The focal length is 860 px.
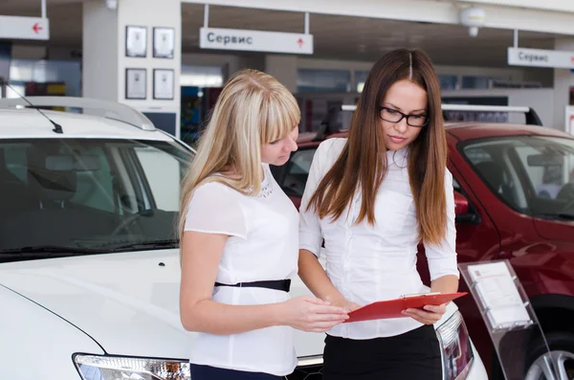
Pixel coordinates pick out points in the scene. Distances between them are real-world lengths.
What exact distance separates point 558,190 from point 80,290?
3.01 metres

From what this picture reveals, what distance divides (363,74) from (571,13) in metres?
9.30

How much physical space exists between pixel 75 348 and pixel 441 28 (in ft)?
40.9

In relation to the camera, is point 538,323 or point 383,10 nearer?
point 538,323

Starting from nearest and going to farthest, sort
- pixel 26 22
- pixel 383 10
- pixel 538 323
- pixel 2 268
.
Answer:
pixel 2 268, pixel 538 323, pixel 26 22, pixel 383 10

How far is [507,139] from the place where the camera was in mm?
4961

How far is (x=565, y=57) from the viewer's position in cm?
1343

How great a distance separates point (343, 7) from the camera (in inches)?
443

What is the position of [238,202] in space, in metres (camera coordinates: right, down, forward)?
(-0.11, 0.03, 2.01)

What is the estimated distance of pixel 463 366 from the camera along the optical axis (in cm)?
287

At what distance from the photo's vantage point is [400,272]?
2314 mm

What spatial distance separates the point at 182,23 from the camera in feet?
44.1

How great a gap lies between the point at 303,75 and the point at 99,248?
61.4ft

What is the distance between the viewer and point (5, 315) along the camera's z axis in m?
2.58

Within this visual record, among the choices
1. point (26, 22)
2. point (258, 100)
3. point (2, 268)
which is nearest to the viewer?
point (258, 100)

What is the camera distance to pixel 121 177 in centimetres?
411

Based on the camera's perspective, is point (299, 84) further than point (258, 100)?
Yes

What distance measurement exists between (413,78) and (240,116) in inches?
21.7

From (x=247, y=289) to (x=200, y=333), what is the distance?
0.52 feet

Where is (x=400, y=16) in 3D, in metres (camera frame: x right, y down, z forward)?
(1.55, -2.36, 11.72)

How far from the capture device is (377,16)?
37.9 feet

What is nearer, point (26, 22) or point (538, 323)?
point (538, 323)

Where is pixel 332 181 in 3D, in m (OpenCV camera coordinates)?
(0.13, -0.02, 2.38)
